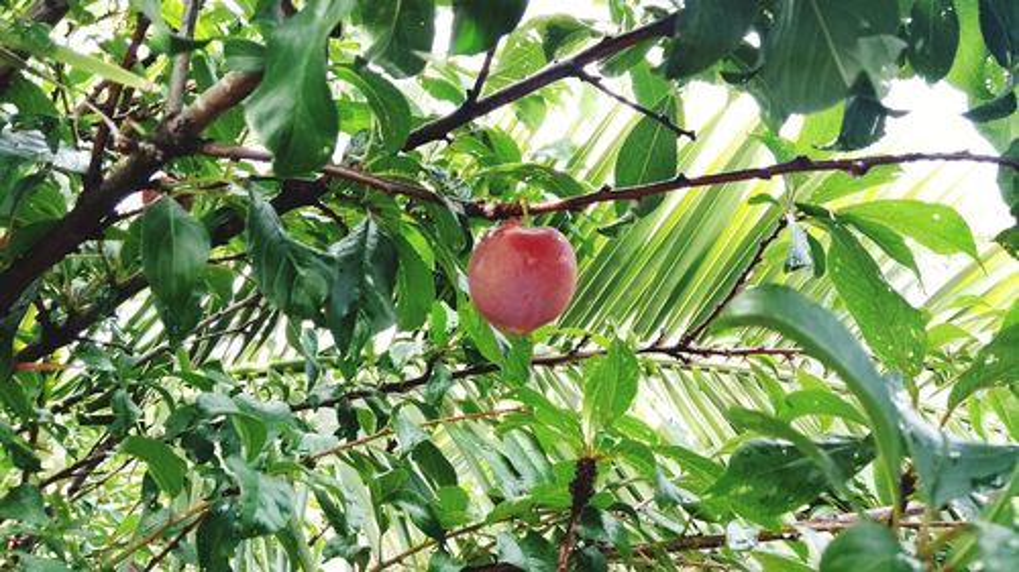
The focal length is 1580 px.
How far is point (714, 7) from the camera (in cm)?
48.4
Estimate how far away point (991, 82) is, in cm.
63.9
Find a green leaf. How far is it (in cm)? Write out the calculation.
Position in the image: (830, 353)
Endpoints: (757, 288), (901, 454)
Size in the image = sqrt((901 - 757)^2 + (454 - 288)^2) = 220 px
True size: about 6.0 cm
Distance = focal length * true size / size in the image = 1580 * 6.0 / 220 = 43.1 cm
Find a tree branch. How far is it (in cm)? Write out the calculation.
Position in the image: (537, 82)
Endpoints: (404, 145), (675, 17)
Size in the image = sqrt((675 - 404)^2 + (145 - 17)^2) = 300 px
True size: about 11.1 cm
Distance = focal length * true size / size in the image = 1580 * 11.1 / 300 = 58.5 cm
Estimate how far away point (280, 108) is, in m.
0.51
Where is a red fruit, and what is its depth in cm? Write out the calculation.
Position in the image: (522, 275)
Endpoints: (481, 314), (565, 237)
Size in the image = sqrt((565 - 481)^2 + (314 - 237)^2) = 114 px
True size: about 5.0 cm
Distance = focal length * true size / size in the image = 1580 * 5.0 / 114 = 69.3 cm
